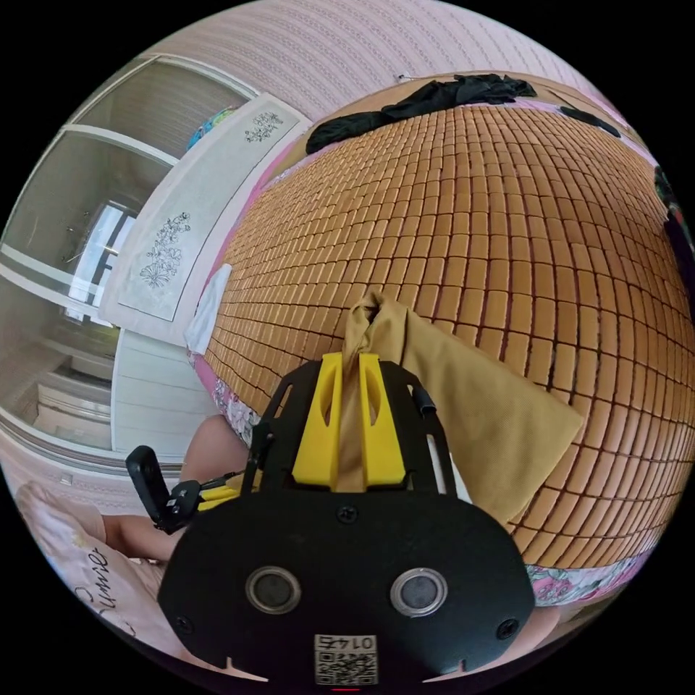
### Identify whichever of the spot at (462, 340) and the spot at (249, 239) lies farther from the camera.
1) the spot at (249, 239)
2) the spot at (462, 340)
1

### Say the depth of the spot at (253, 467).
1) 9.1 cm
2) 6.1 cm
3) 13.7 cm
2

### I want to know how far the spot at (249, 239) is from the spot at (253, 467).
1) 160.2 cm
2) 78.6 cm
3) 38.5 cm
2

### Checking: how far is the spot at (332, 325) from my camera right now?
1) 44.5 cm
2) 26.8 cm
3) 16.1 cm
2

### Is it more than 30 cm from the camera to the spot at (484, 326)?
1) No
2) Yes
1

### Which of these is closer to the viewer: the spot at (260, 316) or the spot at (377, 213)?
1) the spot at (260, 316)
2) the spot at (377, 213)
2

